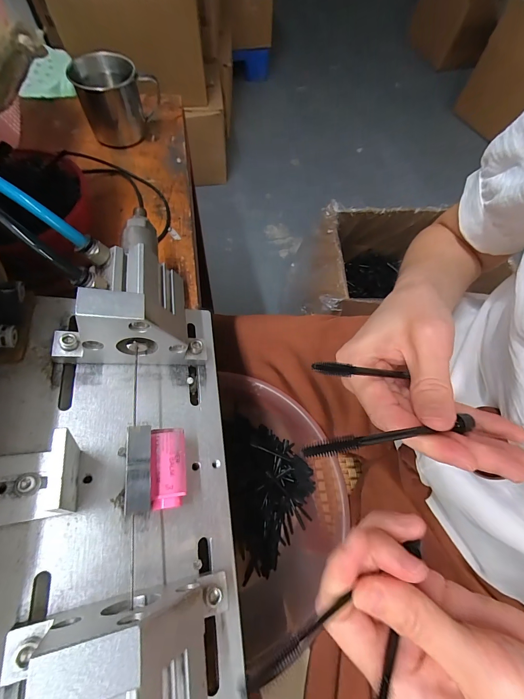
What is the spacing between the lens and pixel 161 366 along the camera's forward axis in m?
0.248

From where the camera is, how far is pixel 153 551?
193 millimetres

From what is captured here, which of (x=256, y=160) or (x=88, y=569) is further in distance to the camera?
(x=256, y=160)

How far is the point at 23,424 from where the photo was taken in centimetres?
19.7

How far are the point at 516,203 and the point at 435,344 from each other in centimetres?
15.6

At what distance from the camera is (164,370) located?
0.815ft

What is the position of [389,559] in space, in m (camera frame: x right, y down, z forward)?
(0.056, 0.093, 0.136)

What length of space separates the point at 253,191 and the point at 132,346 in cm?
144.1

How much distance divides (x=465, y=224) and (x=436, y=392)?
22.4cm

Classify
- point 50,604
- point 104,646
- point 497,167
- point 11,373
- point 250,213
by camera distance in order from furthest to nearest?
point 250,213 > point 497,167 > point 11,373 > point 50,604 > point 104,646

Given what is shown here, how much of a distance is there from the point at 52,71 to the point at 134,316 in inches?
48.97

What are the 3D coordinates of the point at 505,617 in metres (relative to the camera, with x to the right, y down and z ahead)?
(0.116, 0.128, 0.146)

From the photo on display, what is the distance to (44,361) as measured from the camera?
0.218m

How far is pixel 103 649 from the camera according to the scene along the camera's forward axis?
0.386 ft

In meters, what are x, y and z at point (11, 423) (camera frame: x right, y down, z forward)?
(-0.159, 0.047, 0.194)

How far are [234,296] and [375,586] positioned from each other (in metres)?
1.115

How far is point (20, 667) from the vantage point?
0.139 m

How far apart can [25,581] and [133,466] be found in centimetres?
7.7

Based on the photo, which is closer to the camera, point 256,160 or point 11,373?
point 11,373

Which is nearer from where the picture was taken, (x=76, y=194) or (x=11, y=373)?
(x=11, y=373)

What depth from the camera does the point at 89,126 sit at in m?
0.390

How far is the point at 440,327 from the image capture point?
0.523 ft

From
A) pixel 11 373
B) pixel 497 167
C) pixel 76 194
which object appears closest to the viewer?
pixel 11 373
